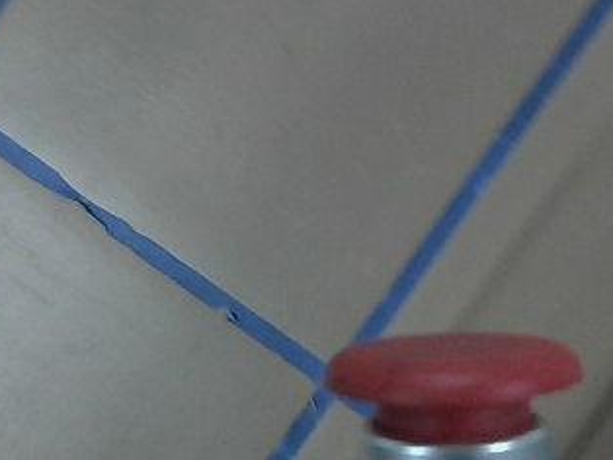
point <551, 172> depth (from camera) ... 403 millimeters
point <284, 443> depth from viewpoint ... 414 millimeters
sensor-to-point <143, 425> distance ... 426 millimeters
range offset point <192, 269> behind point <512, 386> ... 288 millimeters
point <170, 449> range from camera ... 423 millimeters
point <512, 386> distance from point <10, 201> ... 352 millimeters
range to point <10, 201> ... 445 millimeters
